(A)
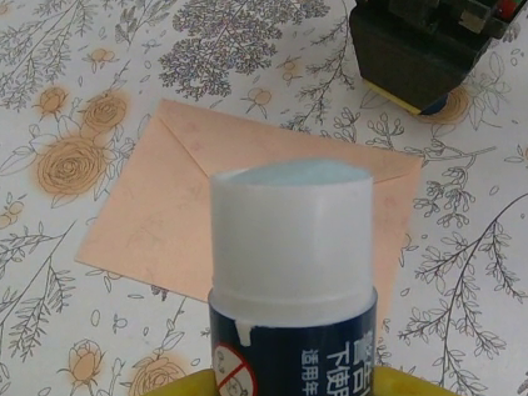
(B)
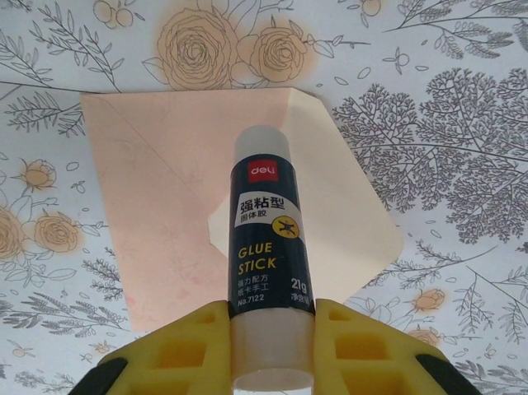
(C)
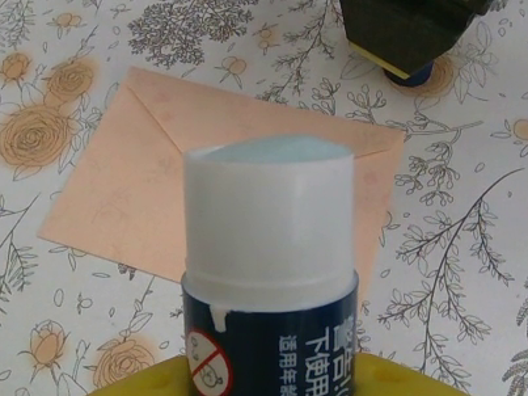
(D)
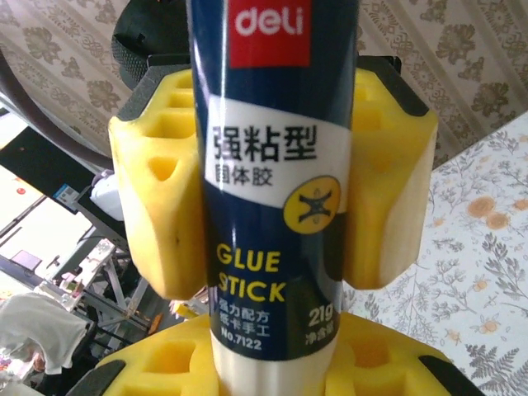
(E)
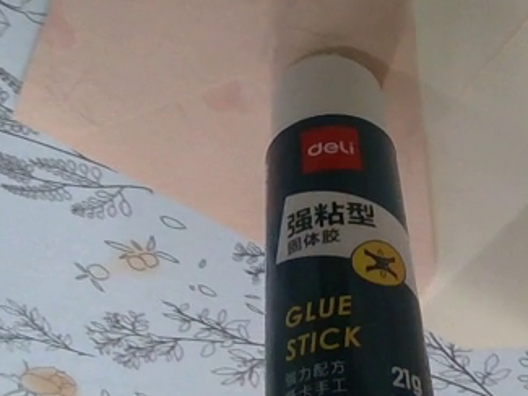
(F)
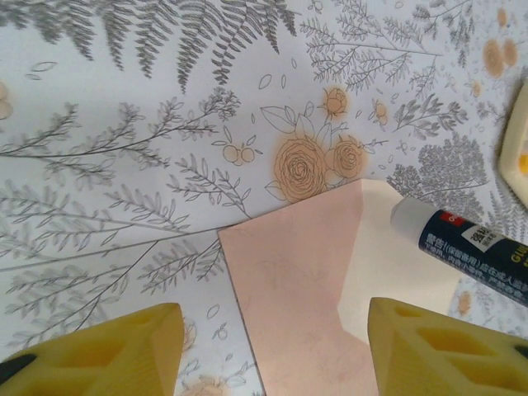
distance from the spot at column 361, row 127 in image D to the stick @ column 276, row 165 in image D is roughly 3.4 centimetres
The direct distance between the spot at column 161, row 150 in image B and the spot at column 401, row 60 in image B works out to 13.6 centimetres.
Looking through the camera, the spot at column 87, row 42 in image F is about 14.4 centimetres away.
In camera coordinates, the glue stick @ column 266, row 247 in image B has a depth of 9.1 centimetres.
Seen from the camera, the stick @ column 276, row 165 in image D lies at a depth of 4.2 centimetres.
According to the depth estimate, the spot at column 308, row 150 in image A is 27.9 centimetres from the camera.
